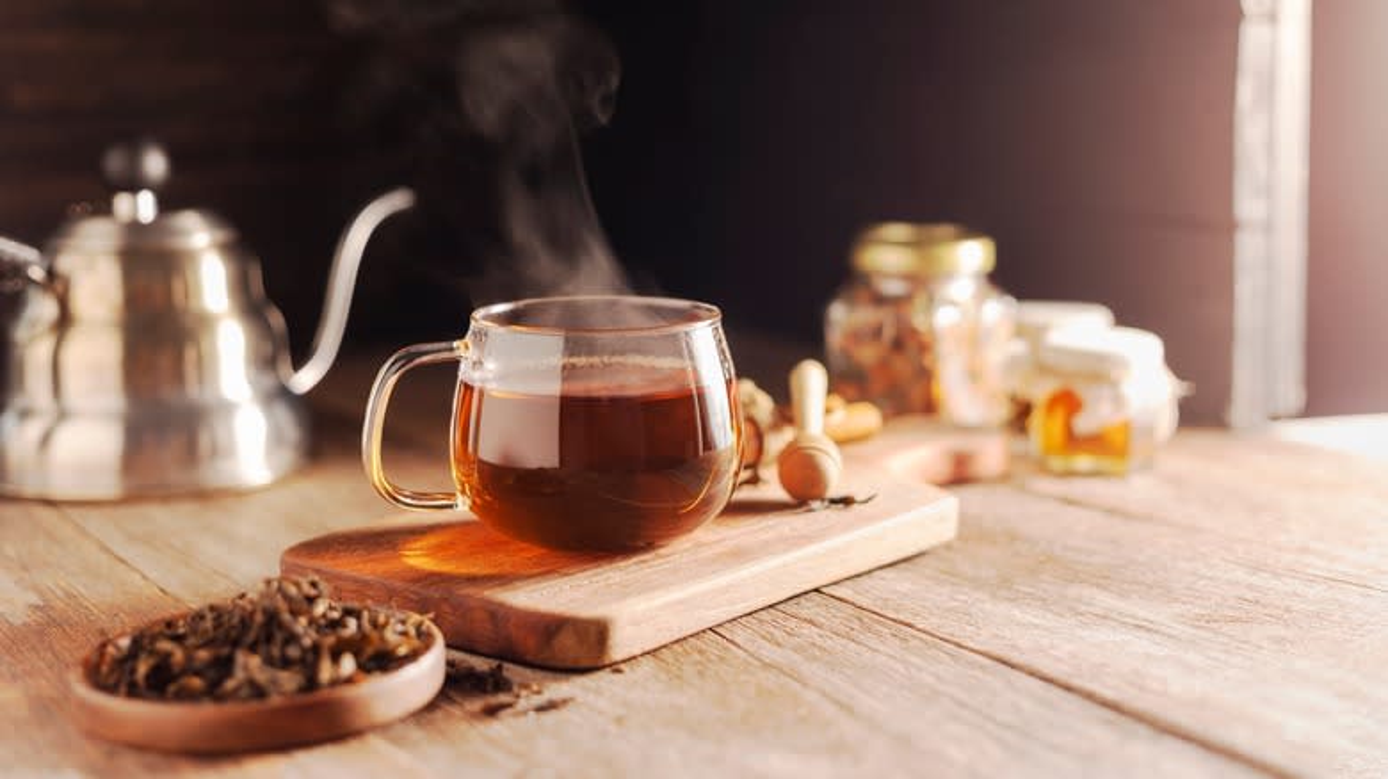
Of the kettle lid at 141,208 and the wooden bowl at 260,714, the camera is farther from the kettle lid.
The glass mug at 582,420 and the gold jar lid at 922,249 differ in depth, and the closer of them is the glass mug.
The camera depth at pixel 95,54 is 1395 millimetres.
Depth-wise, pixel 260,153 exceeds pixel 1016,144 by 201 millimetres.
In camera coordinates, pixel 1328,162 has a depth of 1138 millimetres.
